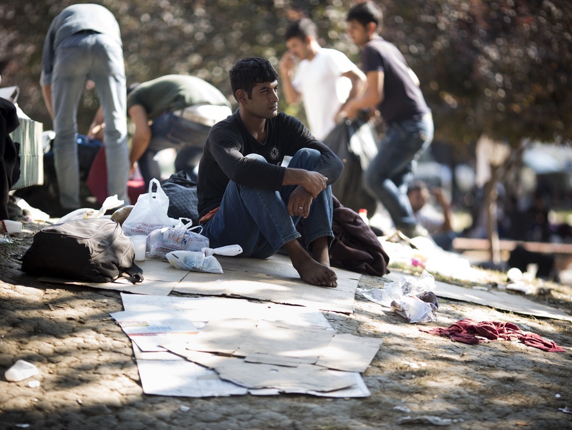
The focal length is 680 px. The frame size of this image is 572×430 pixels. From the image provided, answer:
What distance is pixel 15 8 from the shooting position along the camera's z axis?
1157cm

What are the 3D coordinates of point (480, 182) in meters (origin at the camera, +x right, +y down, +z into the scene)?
(4.09, -0.69, 14.29)

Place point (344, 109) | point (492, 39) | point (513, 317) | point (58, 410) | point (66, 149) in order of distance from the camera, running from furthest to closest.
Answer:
point (492, 39) → point (344, 109) → point (66, 149) → point (513, 317) → point (58, 410)

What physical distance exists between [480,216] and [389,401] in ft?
54.6

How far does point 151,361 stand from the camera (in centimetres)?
294

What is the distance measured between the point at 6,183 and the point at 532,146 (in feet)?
65.7

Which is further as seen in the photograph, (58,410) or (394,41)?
(394,41)

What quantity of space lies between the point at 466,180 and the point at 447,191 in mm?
3756

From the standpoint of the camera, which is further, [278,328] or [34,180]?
[34,180]

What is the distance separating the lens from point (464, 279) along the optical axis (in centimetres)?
611

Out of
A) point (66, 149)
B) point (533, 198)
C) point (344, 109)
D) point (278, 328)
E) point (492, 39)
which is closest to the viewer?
point (278, 328)

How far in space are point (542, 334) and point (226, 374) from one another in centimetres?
232

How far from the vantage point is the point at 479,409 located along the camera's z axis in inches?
111

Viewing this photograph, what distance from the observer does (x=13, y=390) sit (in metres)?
2.67

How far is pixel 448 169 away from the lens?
31396mm

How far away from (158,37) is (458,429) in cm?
1033

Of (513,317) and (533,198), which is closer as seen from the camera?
(513,317)

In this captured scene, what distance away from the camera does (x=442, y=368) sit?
10.6 ft

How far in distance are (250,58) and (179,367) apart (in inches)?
91.6

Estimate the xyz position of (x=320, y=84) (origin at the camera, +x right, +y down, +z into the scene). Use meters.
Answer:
(0.38, -1.43, 7.47)

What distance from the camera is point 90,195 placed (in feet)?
21.8

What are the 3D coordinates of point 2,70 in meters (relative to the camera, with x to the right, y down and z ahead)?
(-5.19, -2.64, 12.33)

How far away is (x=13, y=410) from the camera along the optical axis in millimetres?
2532
